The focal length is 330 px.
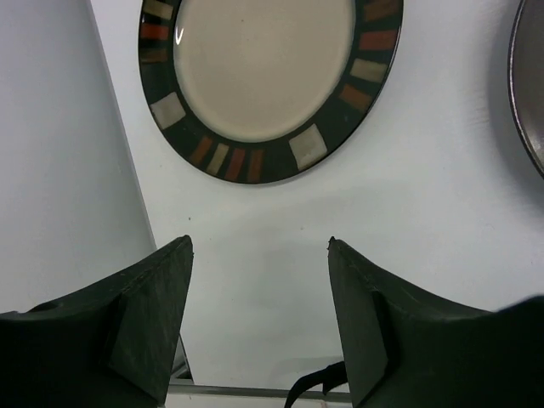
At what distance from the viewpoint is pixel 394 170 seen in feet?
0.771

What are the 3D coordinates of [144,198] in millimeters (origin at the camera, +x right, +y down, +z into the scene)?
(-138, -6, 351)

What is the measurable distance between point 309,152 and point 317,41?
0.083 m

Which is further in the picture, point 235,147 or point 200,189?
point 200,189

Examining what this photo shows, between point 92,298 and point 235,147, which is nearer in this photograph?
point 92,298

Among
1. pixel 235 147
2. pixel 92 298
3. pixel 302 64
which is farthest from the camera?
pixel 235 147

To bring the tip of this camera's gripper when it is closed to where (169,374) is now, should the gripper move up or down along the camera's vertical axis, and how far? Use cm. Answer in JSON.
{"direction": "down", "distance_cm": 4.1}

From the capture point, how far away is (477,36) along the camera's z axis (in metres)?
0.201

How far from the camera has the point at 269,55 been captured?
263 mm

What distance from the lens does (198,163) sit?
0.290m

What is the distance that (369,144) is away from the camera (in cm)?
24.0

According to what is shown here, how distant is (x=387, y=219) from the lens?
0.243m

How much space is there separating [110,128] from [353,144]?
0.347m

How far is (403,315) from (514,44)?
0.189 metres

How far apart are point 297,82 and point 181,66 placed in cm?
11.7

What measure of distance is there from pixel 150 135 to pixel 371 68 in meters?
0.223

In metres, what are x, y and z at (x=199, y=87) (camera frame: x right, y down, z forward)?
(-0.068, -0.105, 0.298)

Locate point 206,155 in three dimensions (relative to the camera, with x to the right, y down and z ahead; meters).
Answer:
(-0.060, -0.042, 0.289)

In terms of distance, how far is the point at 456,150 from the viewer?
216mm

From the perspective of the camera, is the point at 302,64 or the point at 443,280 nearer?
the point at 443,280

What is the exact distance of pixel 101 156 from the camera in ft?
1.428

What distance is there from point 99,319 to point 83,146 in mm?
416

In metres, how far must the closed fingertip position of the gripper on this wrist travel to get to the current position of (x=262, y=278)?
0.159

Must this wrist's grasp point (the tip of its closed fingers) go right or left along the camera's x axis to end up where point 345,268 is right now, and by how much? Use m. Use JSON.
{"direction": "right", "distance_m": 0.031}

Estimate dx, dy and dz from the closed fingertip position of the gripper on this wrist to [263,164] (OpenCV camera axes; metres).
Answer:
(-0.003, -0.050, 0.117)

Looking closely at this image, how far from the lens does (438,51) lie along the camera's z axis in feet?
0.695

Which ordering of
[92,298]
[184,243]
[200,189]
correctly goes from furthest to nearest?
[200,189] → [184,243] → [92,298]
